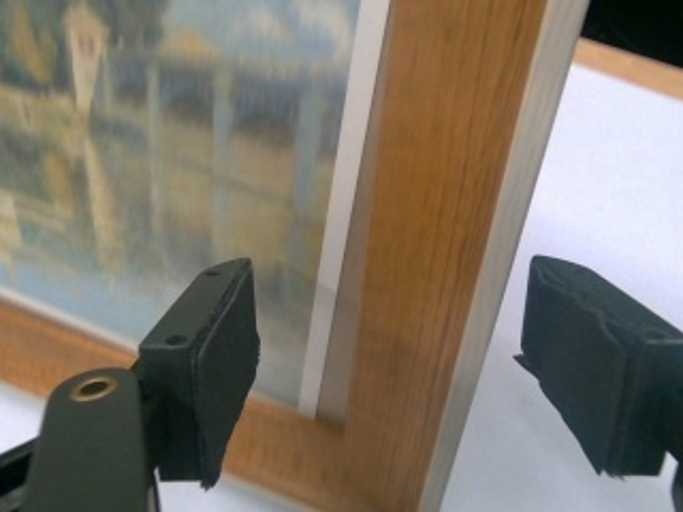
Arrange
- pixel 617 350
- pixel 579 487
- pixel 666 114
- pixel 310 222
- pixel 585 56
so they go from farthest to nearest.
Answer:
pixel 585 56, pixel 666 114, pixel 579 487, pixel 310 222, pixel 617 350

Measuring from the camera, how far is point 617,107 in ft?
0.924

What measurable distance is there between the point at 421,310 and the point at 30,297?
12.5cm

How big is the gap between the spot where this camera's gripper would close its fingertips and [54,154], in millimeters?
89

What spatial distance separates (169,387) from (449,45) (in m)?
0.062

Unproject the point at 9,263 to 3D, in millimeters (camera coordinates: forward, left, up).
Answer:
(140, 99, -2)

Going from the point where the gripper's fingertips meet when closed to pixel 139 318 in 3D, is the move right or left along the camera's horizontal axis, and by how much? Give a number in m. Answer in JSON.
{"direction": "left", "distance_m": 0.067}

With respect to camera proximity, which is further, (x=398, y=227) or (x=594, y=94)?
(x=594, y=94)

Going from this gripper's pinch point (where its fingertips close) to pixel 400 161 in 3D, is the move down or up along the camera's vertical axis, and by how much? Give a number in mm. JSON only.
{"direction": "up", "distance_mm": 24}

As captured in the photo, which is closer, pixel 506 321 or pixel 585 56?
pixel 506 321

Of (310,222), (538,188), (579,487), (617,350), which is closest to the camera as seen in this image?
(617,350)

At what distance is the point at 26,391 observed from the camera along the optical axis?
155 mm

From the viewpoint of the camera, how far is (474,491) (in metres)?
0.135

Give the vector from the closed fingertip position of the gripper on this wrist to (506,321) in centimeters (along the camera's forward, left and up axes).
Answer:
(6.6, -5.3, -1.7)

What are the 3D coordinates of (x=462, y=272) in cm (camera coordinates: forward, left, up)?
(7.6, -2.0, -0.3)

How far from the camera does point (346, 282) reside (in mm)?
93

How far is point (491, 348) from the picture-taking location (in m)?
0.169

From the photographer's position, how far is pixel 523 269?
0.641 ft

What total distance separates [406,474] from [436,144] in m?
0.067

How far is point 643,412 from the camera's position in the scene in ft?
0.210

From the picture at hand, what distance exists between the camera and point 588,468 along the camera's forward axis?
139 millimetres

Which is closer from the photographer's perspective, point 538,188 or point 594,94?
point 538,188

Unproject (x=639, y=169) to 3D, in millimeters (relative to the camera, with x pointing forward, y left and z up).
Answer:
(239, -157, 46)

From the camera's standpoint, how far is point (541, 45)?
6.3 cm

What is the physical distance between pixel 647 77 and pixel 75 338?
374 millimetres

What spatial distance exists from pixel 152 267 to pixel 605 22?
171.6 cm

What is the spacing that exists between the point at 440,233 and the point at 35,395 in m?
0.149
